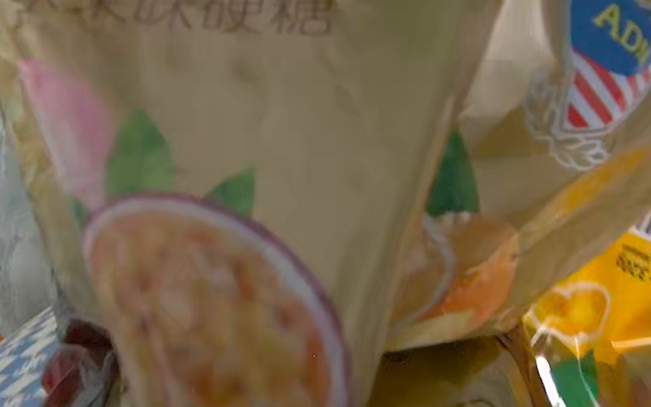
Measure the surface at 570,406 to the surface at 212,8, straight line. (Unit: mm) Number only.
217
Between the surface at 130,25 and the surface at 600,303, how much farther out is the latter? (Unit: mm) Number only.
160
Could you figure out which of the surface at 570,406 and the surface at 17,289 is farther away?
surface at 17,289
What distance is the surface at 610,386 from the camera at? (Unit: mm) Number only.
227
